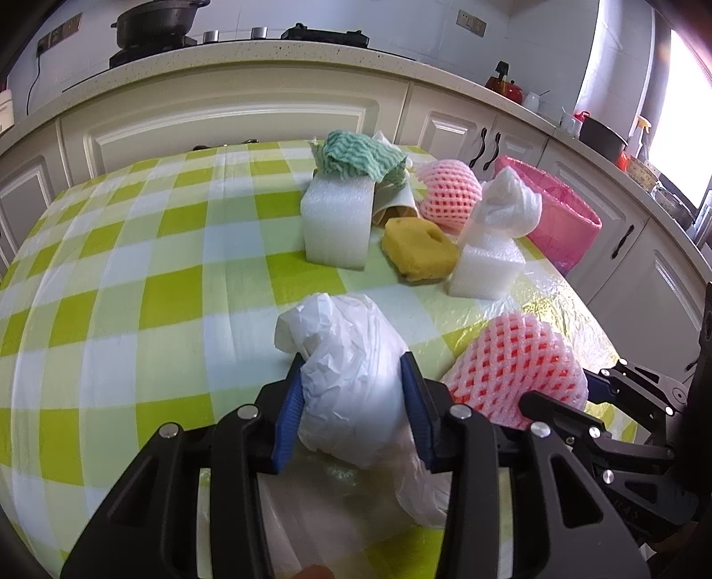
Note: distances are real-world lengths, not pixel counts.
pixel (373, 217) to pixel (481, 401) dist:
21 cm
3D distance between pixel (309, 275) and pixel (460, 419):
17 cm
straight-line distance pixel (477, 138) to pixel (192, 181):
69 cm
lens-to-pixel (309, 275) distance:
22 cm
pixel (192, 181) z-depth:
31 cm
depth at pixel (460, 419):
7 cm
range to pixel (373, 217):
28 cm
